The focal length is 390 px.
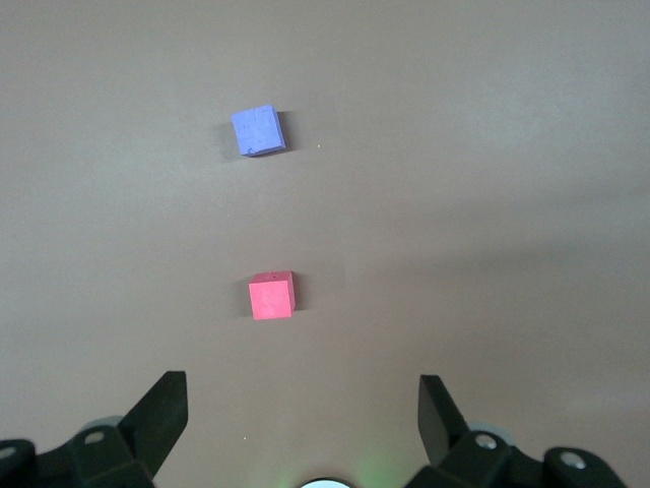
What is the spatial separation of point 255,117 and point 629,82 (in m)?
0.57

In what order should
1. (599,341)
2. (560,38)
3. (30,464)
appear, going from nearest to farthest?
(30,464) < (560,38) < (599,341)

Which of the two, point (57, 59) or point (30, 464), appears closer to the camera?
point (30, 464)

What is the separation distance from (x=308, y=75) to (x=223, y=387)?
0.55m

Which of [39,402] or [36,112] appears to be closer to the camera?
[36,112]

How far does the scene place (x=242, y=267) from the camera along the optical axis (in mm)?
660

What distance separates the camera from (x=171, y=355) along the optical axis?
0.69 meters

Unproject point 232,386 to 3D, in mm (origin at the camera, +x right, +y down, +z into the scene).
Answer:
(-172, 247, 700)

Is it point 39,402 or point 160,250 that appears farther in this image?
point 39,402

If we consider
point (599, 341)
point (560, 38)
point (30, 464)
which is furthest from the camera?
point (599, 341)

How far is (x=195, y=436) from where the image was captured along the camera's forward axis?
0.72m

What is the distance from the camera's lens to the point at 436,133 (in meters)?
0.62

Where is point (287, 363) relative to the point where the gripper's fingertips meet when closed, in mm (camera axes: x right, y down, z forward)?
(-60, 140, 526)

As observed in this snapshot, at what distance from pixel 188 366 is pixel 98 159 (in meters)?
0.38

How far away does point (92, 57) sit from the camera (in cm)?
60.3

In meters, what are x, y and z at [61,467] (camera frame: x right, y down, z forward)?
(-0.068, 0.056, 0.100)

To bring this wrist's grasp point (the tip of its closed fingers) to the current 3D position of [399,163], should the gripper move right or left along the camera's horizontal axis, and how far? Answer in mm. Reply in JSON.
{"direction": "right", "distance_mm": 124}

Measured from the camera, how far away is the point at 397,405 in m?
0.70

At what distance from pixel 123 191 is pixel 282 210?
0.26 m

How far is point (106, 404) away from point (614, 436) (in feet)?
3.04

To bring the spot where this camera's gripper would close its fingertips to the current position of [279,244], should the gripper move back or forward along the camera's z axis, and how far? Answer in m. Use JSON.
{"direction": "forward", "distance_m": 0.488}

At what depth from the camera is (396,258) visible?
654 millimetres

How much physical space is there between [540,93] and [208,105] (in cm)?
51.7

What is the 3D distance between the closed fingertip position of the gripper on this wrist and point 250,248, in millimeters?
508

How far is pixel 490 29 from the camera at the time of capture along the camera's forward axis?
23.22 inches

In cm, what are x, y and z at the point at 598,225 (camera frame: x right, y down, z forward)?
(44.4, -3.8, 64.0)

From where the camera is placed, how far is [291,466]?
2.386 feet
